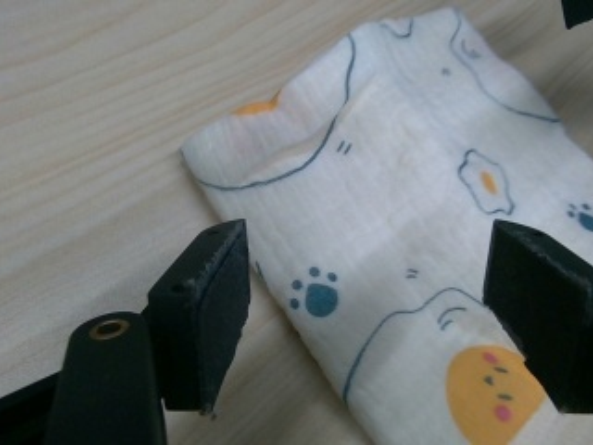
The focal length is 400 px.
**Question:** Checking: how far is pixel (399, 25) from pixel (173, 84)?
(A) 198 mm (B) 101 mm
**Answer:** B

**Question:** From the camera, how far is pixel (369, 169)?
(A) 144 mm (B) 614 mm (C) 1271 mm (D) 297 mm
**Answer:** A

**Question:** Find the distance between pixel (264, 262) and the camera.
(A) 38 mm (B) 131 mm (C) 71 mm
**Answer:** B

**Question:** Estimate the distance from the camera to pixel (128, 130).
(A) 49 mm (B) 88 mm (C) 28 mm (D) 158 mm
**Answer:** D

**Question:** Give the depth of pixel (60, 21) relative to the camera.
(A) 60 mm (B) 35 mm (C) 103 mm (D) 178 mm
**Answer:** D

**Question:** Report the depth value at pixel (173, 84).
(A) 171 mm (B) 85 mm (C) 42 mm (D) 21 mm
**Answer:** A

